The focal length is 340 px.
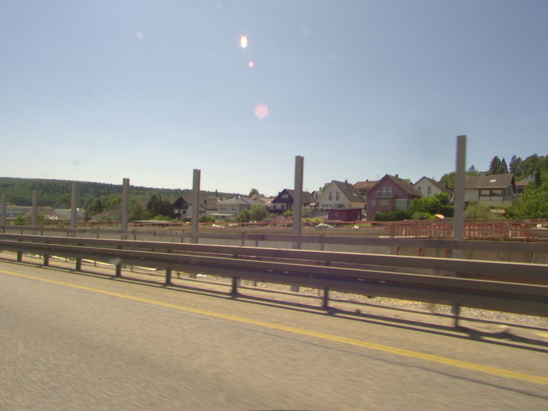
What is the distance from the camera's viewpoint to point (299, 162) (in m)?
11.6

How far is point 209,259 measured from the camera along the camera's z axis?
6692 mm

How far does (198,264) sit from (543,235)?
27703 mm

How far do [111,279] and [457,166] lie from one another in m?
9.14

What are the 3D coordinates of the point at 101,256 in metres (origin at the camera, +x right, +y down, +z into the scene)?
(-4.49, 1.26, 8.84)

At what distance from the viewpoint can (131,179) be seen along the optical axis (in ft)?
56.8

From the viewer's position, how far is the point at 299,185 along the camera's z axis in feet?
37.9

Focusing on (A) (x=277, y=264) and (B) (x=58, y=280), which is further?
(B) (x=58, y=280)

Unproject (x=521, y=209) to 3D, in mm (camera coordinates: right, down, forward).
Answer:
(39513, 554, 52484)

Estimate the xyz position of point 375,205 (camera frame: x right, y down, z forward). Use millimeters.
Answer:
(23991, -15, 78880)

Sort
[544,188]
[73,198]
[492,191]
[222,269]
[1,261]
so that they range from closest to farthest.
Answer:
1. [222,269]
2. [1,261]
3. [73,198]
4. [544,188]
5. [492,191]

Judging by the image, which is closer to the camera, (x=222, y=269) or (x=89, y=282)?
(x=222, y=269)

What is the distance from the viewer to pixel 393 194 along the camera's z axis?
250 feet

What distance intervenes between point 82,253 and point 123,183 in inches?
328

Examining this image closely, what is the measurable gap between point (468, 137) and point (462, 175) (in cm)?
96

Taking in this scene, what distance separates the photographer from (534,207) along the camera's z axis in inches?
2101

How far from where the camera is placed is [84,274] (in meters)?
8.92

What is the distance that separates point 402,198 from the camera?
245 feet

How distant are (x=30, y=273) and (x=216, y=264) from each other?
232 inches

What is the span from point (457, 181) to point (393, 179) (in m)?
71.3

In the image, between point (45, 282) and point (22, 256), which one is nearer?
point (45, 282)

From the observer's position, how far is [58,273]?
9.10m

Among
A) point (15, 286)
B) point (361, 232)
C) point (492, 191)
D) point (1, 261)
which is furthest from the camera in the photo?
point (492, 191)
